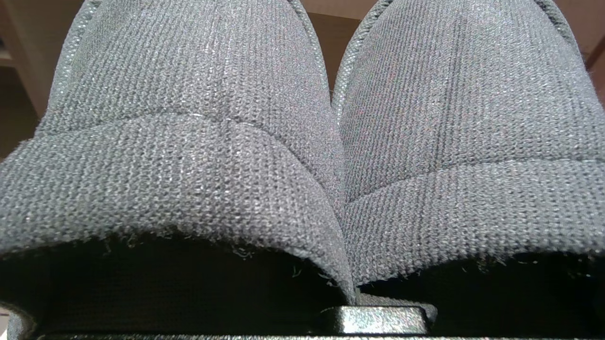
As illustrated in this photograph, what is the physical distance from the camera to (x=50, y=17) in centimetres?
66.7

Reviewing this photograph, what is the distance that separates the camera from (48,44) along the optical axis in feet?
2.212
